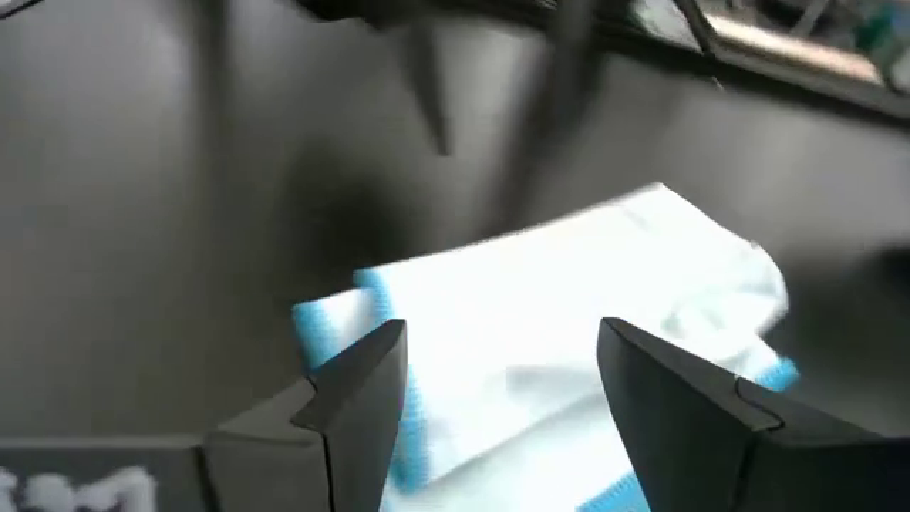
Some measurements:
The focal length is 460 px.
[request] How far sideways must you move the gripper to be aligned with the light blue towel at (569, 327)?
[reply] Right: 0.03 m.
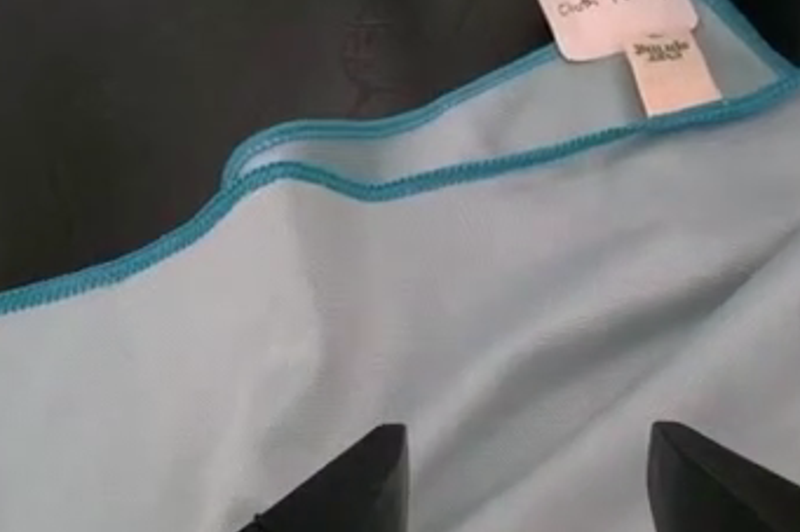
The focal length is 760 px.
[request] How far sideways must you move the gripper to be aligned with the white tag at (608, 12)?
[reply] Right: 0.04 m.
